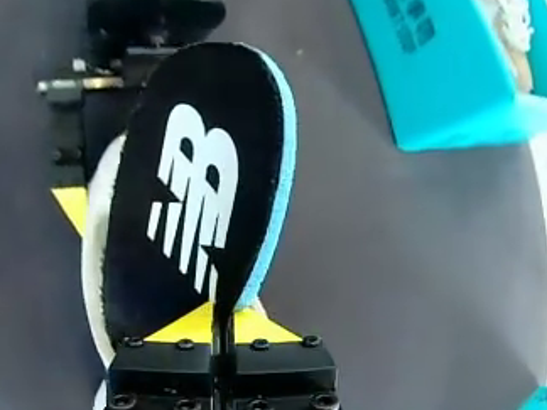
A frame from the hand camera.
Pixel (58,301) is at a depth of 205mm.
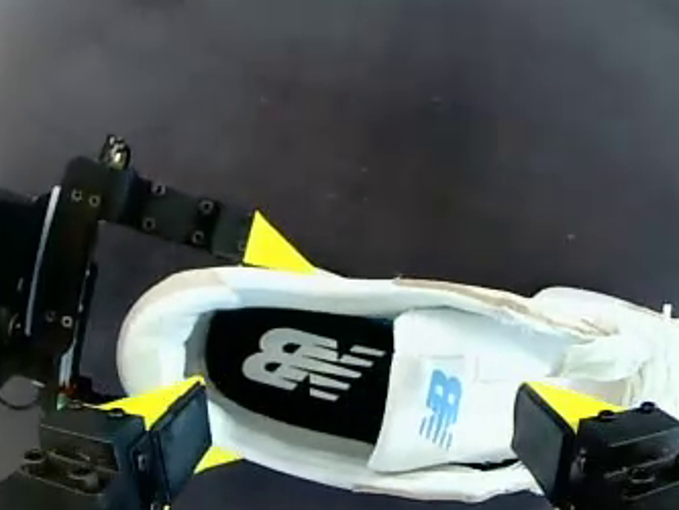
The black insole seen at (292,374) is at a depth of 187mm.
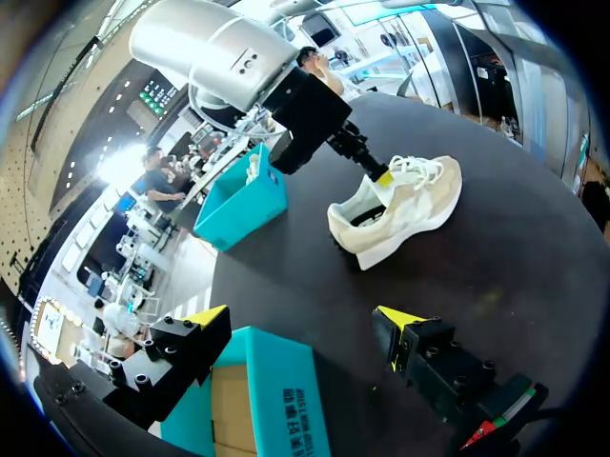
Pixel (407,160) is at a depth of 295mm.
